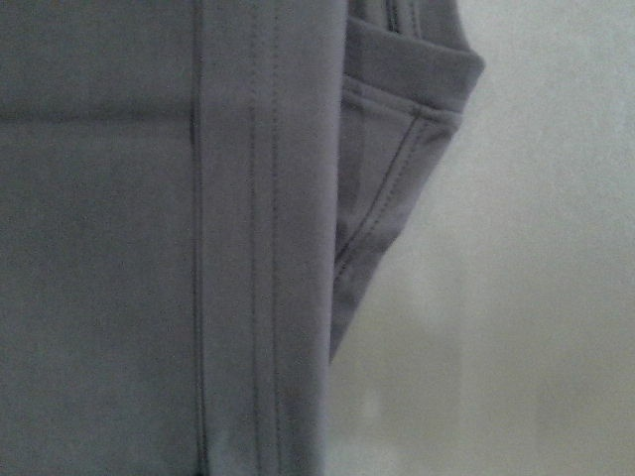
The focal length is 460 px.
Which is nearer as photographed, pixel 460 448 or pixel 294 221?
pixel 294 221

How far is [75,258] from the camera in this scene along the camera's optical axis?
14.3 centimetres

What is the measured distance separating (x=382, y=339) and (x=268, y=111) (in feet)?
0.27

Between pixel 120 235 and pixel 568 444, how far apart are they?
0.576ft

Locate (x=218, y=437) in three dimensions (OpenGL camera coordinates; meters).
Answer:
(-0.032, -0.064, -0.147)

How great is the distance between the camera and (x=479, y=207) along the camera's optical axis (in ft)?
0.51

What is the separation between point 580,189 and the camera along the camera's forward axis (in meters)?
0.16

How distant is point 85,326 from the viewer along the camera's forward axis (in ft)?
0.47

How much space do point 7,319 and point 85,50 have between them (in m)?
0.09

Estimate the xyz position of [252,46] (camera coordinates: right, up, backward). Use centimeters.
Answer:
(-2.0, 5.6, -13.6)

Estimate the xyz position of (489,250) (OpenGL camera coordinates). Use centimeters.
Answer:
(5.9, -0.5, -15.8)

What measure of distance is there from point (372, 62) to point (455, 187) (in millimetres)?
49

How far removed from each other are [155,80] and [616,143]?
160mm

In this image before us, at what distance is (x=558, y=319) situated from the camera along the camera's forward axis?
16.6 cm

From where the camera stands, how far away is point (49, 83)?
0.447 ft

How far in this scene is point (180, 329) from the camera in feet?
0.47

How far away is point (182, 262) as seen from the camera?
143 millimetres

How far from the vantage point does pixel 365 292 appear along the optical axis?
5.90 inches

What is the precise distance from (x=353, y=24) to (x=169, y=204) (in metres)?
0.08
